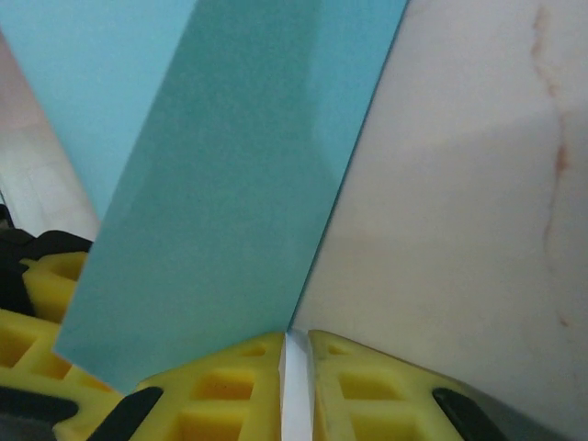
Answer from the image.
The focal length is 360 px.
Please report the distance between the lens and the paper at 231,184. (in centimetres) ~5.9 cm
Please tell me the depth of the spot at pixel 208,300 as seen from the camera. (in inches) ~2.8 in
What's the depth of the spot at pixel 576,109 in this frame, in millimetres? ~42 mm
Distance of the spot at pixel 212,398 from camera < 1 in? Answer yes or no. no
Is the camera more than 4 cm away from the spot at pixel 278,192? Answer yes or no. yes
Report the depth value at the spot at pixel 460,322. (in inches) ~2.4 in
